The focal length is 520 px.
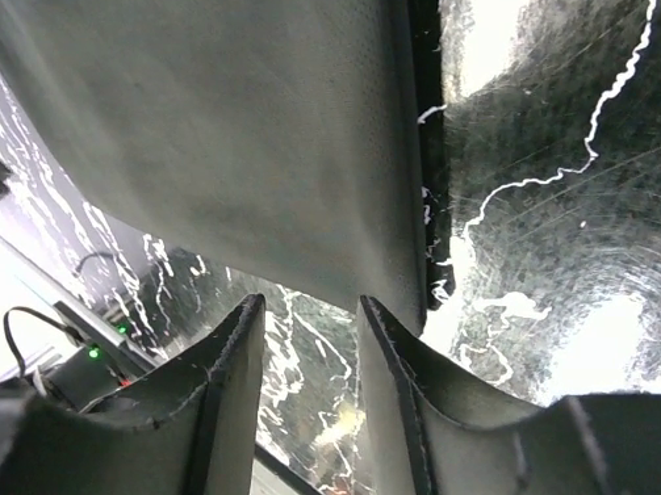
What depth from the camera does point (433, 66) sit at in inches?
4.93

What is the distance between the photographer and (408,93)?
0.13 meters

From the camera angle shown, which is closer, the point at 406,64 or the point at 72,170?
the point at 406,64

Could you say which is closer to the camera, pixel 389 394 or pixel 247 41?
pixel 389 394

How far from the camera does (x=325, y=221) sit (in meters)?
0.18

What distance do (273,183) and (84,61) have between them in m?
0.10

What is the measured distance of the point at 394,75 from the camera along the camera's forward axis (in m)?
0.13

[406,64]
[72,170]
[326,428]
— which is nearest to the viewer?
[406,64]

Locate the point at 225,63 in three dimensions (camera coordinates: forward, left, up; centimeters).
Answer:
(16.0, 3.3, 5.8)

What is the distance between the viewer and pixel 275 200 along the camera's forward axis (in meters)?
0.19

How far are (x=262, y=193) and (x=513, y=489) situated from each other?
0.15 m

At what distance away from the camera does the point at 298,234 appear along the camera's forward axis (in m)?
0.19

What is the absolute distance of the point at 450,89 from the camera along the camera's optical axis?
0.415 ft

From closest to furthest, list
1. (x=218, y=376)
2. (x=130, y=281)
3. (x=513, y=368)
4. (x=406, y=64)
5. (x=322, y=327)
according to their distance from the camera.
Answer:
(x=218, y=376)
(x=406, y=64)
(x=513, y=368)
(x=322, y=327)
(x=130, y=281)

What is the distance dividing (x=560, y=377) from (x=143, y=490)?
0.14m

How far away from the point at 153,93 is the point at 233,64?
4.8 cm

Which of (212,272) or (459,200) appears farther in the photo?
(212,272)

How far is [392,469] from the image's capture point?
3.60 inches

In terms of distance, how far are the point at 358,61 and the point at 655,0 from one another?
0.07 metres

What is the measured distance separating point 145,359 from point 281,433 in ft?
0.67

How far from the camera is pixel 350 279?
0.619ft

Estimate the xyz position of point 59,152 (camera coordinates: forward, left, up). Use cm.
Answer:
(26.7, 14.4, 5.0)

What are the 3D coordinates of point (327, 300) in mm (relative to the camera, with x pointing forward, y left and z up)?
(208, 1, -21)
